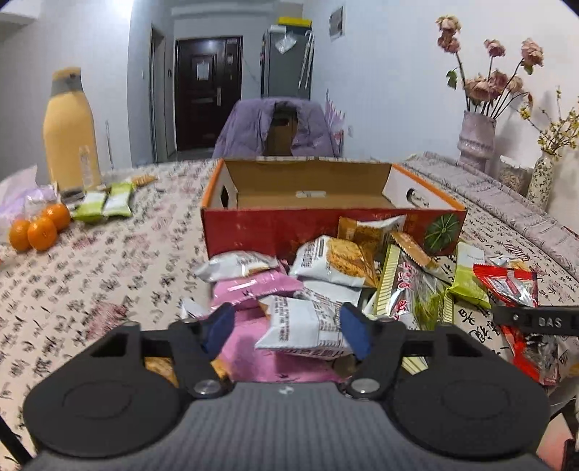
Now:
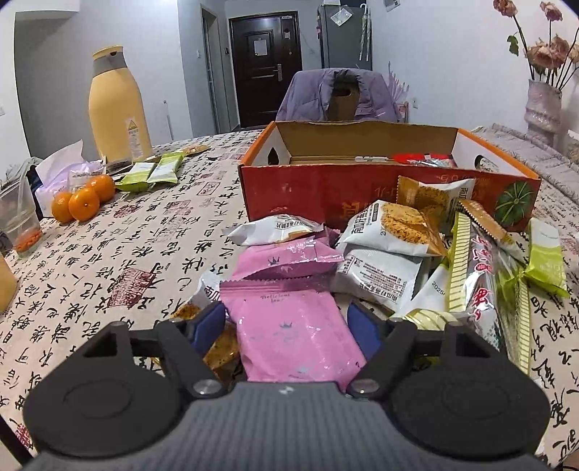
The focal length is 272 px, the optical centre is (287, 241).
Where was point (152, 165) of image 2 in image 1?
[105, 195]
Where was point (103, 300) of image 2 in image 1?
[80, 333]
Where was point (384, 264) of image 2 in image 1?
[330, 292]
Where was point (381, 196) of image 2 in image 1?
[325, 232]
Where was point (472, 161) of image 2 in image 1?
[404, 194]
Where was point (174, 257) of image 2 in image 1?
[142, 291]
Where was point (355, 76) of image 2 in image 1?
[294, 107]
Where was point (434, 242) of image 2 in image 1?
[369, 276]
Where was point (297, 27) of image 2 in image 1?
[240, 52]
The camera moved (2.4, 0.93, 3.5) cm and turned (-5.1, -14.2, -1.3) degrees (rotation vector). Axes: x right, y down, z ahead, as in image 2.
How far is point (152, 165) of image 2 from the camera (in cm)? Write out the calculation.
In image 1: (105, 195)
Lens distortion: too large to triangulate
Depth by eye: about 45.9 cm
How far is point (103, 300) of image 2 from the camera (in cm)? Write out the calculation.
In image 1: (80, 333)
Lens distortion: too large to triangulate
Depth by eye: about 19.8 cm
